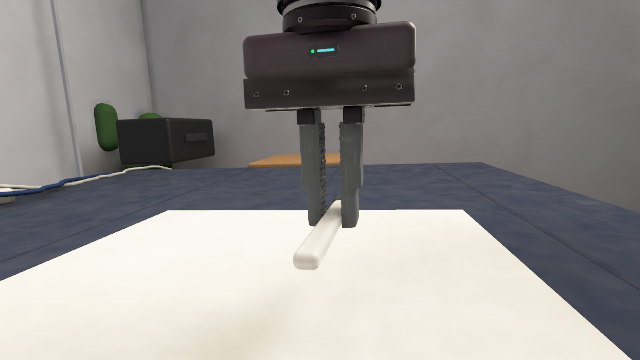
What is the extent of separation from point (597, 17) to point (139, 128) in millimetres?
2395

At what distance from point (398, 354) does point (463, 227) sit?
11.12 inches

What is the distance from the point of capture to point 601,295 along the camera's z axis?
0.871 feet

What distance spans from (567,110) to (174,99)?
7.687 feet

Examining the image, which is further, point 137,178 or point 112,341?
point 137,178

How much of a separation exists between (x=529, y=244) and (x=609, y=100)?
1995 mm

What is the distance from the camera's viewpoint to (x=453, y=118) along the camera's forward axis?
1.910m

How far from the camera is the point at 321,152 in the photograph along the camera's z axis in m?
0.232

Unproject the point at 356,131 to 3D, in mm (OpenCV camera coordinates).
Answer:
(24, -33, 220)

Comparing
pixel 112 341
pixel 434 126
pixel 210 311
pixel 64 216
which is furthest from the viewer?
pixel 434 126

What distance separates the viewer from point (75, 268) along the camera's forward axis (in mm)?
355

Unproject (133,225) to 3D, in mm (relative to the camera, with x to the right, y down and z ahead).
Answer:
(-293, 71, 516)

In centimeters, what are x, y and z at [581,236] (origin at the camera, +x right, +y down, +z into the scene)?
(31.7, 6.9, 39.9)

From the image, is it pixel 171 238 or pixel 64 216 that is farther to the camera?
pixel 64 216

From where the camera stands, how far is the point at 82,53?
1.641 metres

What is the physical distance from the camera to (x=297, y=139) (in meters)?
2.062

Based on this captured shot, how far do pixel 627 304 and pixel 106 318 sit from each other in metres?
0.402

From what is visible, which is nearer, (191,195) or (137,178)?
(191,195)

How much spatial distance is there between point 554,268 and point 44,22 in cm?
199.4

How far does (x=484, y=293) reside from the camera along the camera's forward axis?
27.0 cm

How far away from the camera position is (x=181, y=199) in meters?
0.719

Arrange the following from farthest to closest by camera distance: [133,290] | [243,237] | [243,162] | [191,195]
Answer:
[243,162], [191,195], [243,237], [133,290]

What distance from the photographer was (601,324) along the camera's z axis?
228 mm
